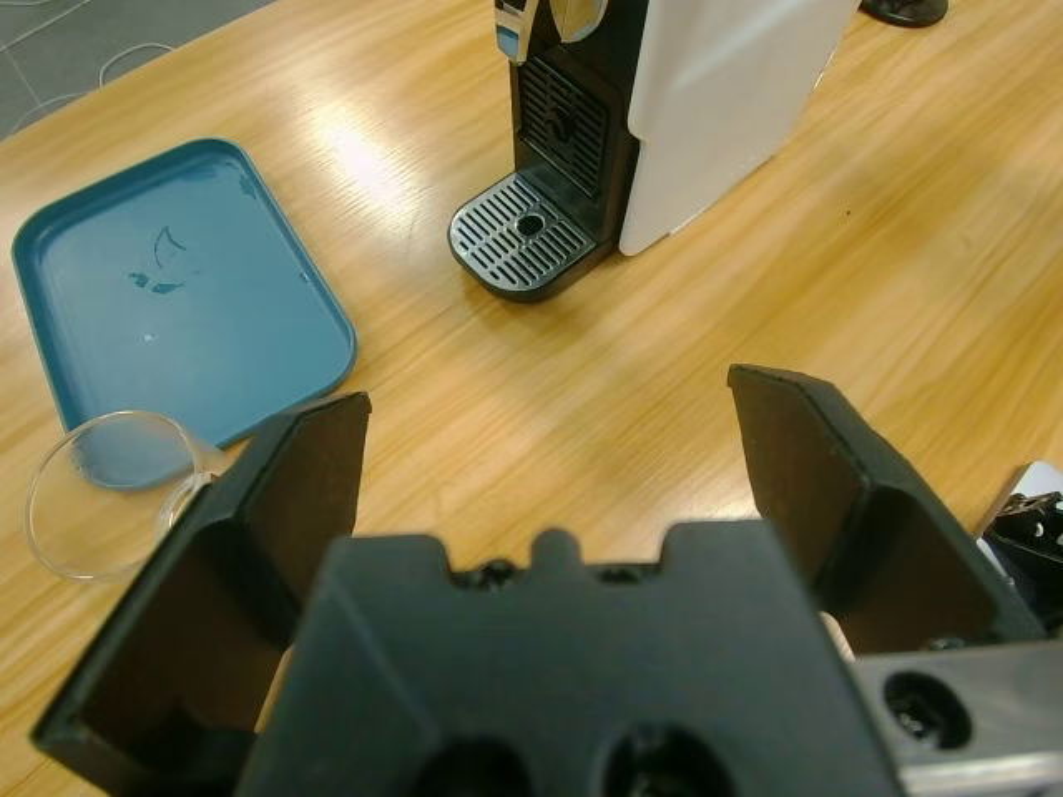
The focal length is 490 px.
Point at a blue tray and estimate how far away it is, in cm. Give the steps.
Location: (178, 303)
Endpoints: (46, 365), (303, 249)
Size in pixels = √((303 − 46)² + (365 − 249)²) = 282 px
Real size ≈ 17.1 cm
Distance = focal length × real size ÷ size in pixels = 490 × 17.1 ÷ 282 = 29.7 cm
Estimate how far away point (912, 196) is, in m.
0.382
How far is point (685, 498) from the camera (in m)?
0.292
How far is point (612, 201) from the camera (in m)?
0.292
